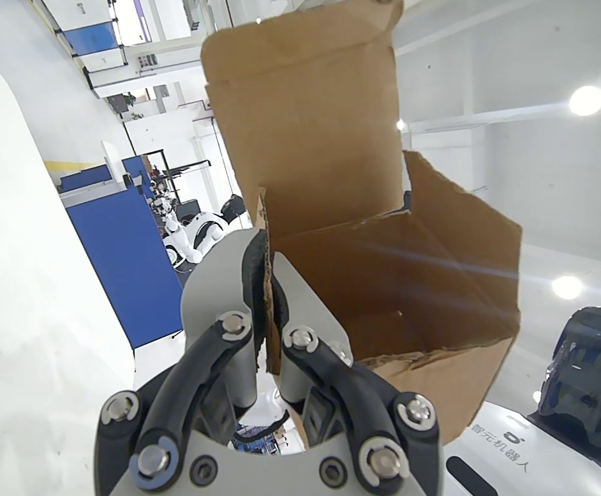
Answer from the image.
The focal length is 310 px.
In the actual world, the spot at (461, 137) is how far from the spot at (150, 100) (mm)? About 6029 millimeters
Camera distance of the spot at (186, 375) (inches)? About 2.8 inches
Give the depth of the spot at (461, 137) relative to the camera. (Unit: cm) About 442.2 centimeters
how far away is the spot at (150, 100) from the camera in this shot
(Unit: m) About 6.361 meters
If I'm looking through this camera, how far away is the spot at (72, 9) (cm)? About 376.2 centimeters
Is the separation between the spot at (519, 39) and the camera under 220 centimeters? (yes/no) No
